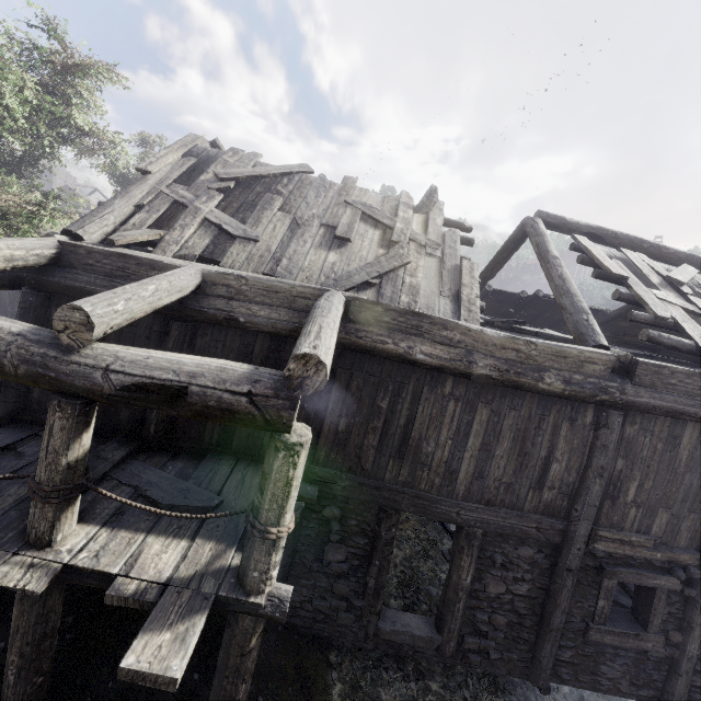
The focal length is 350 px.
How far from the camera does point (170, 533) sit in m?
4.20

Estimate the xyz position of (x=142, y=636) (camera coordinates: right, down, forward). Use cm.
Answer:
(-185, 255, 312)

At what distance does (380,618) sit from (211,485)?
410cm

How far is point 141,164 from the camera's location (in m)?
7.68

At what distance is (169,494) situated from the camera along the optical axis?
15.4 feet

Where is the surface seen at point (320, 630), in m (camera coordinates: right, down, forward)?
(-0.54, 5.03, 6.30)

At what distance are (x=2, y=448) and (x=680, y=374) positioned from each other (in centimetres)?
1033

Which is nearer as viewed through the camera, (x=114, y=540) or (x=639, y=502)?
(x=114, y=540)

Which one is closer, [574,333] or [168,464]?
[168,464]

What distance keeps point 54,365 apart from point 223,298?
249cm

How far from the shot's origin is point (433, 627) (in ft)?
21.3

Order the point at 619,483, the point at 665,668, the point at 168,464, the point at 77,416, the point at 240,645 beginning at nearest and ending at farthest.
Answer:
the point at 77,416
the point at 240,645
the point at 168,464
the point at 619,483
the point at 665,668

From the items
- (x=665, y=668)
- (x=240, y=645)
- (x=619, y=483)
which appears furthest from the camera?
(x=665, y=668)

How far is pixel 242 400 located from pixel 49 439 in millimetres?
2033

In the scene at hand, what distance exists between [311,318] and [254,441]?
276 cm

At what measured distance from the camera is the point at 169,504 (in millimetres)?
4520

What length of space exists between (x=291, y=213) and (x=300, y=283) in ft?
8.99

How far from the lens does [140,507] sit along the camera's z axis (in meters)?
3.77

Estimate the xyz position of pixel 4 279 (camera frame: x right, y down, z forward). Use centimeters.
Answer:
(-686, -140, 696)

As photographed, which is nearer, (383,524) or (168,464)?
(168,464)

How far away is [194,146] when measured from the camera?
8.83 meters

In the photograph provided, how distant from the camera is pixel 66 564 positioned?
3.59 metres

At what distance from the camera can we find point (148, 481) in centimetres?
491
